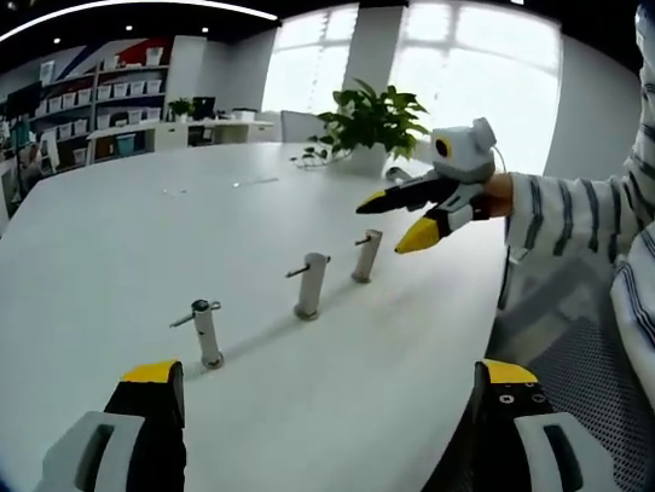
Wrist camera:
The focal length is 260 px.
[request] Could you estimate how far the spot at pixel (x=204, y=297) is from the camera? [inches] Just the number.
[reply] 9.3
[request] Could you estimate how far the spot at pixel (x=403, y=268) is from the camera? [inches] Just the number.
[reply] 14.3
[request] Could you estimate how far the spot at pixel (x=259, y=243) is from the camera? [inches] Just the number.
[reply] 13.8
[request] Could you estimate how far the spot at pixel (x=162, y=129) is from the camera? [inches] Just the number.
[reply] 83.7
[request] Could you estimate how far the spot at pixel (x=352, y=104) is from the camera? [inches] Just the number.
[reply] 34.7
